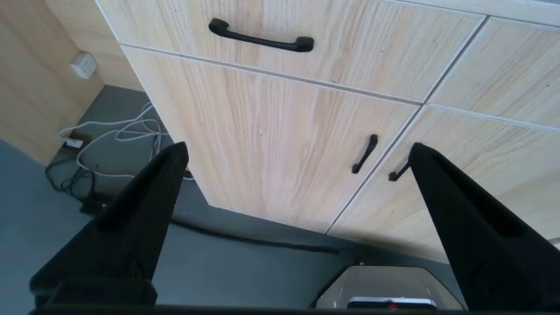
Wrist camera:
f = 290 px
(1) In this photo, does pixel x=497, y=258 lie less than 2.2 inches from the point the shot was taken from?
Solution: No
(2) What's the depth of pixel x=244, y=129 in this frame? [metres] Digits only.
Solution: 0.547
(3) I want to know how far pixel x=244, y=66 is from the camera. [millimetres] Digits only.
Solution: 405
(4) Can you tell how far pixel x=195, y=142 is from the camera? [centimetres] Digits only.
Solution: 63.6
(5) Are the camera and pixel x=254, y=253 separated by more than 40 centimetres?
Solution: Yes
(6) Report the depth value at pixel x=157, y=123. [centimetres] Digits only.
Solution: 119.9
